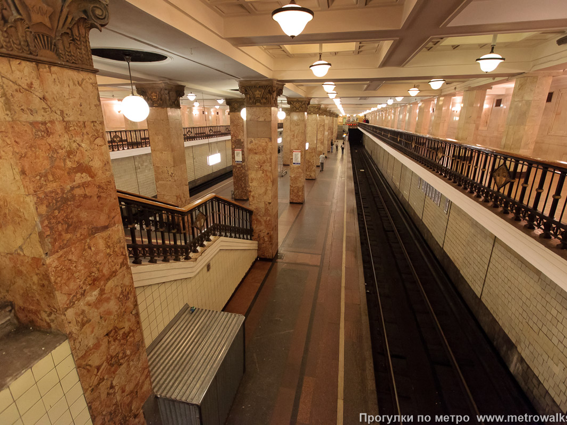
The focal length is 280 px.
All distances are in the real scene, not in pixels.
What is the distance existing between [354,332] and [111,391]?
4641 mm

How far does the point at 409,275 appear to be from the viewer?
8.71 meters

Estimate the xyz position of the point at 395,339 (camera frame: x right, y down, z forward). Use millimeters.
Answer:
(2472, 2806, 6189)

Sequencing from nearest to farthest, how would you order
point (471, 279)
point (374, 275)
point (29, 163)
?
point (29, 163)
point (471, 279)
point (374, 275)

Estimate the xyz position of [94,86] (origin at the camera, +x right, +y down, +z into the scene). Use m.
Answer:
(-1.65, -1.10, 2.47)

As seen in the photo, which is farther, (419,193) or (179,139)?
(419,193)

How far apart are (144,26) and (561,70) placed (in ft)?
30.8

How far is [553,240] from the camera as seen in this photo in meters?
3.76

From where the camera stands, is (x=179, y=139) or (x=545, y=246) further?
(x=179, y=139)

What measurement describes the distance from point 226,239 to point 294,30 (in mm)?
4618

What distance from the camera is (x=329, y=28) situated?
448 cm

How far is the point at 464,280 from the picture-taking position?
7.61m

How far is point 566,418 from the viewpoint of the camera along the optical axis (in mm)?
3950

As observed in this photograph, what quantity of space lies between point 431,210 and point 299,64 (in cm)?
720

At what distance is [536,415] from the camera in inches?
178

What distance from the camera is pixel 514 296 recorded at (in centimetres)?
542

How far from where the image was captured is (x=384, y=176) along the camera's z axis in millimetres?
22444

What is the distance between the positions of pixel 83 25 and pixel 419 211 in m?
12.7

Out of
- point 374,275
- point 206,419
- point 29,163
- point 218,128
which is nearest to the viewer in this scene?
point 29,163

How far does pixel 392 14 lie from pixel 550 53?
5116 millimetres

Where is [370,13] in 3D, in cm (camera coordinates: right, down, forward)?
(134, -305, 429)

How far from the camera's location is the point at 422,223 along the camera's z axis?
38.7 ft

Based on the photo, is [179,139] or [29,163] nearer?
[29,163]
